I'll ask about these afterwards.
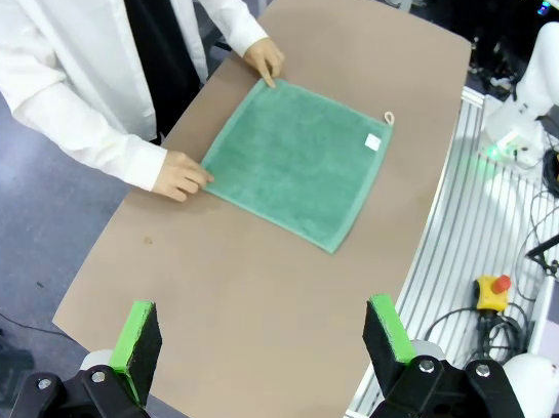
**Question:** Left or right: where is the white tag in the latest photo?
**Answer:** right

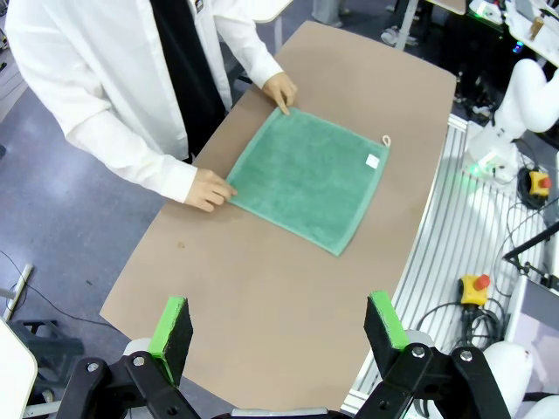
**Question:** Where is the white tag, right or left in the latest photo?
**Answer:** right

